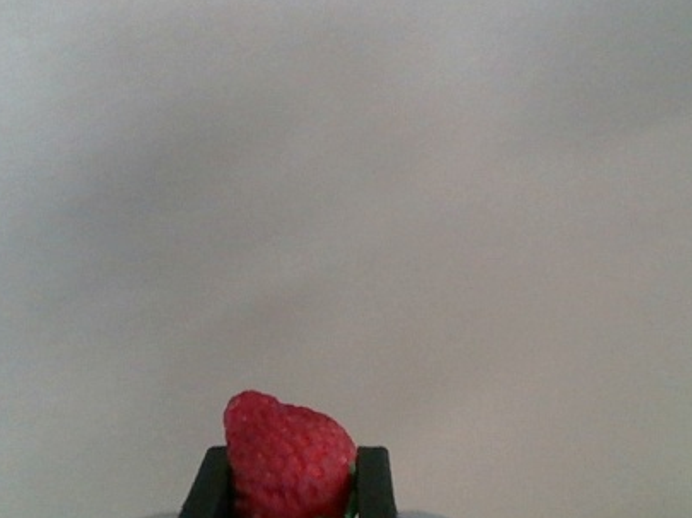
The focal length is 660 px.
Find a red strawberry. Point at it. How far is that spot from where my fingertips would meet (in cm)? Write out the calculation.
Where the fingertips would meet: at (297, 479), depth ~ 16.4 cm
Red strawberry: at (293, 457), depth ~ 14.1 cm
Ahead = object depth - fingertip depth = 14.1 - 16.4 = -2.3 cm
Right of the fingertips ~ 0.1 cm
Down from the fingertips ~ -1.3 cm
Total distance = sqrt(ahead**2 + right**2 + down**2) = sqrt((-2.3)**2 + 0.1**2 + (-1.3)**2) = 2.6 cm
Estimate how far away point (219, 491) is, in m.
0.137
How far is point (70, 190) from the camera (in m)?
0.309
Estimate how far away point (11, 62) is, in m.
0.282
